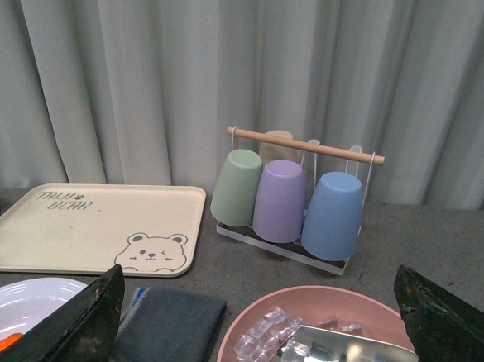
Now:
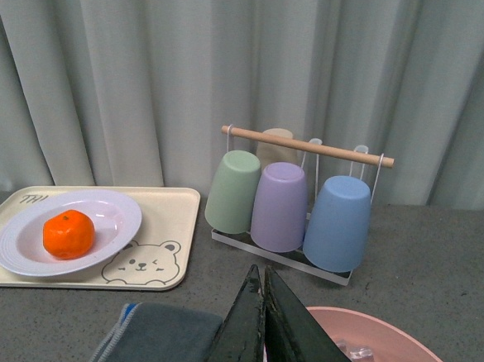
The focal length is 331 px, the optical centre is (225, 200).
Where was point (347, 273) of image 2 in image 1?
[342, 262]
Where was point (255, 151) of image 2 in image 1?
[257, 150]
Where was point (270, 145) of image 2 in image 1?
[272, 145]
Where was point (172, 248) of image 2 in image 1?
[179, 240]
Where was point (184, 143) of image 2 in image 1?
[192, 144]
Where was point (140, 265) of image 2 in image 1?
[150, 255]
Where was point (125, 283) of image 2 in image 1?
[136, 271]
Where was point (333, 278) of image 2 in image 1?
[329, 268]
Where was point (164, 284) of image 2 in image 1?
[172, 272]
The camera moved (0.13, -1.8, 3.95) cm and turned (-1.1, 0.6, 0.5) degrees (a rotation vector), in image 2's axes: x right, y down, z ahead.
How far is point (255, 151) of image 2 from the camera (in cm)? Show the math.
In image 1: (257, 150)
Lens distortion: small
Corrected for the turn = (257, 150) rotated by (1.1, -0.6, -0.5) degrees = (253, 143)
Parallax in y = 143 - 151 = -8 px, too small to triangulate
Estimated depth ~ 56.8 cm
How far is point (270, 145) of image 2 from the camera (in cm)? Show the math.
In image 1: (272, 145)
Lens distortion: small
Corrected for the turn = (272, 145) rotated by (1.1, -0.6, -0.5) degrees = (268, 138)
Parallax in y = 138 - 145 = -7 px, too small to triangulate
Estimated depth ~ 52.4 cm
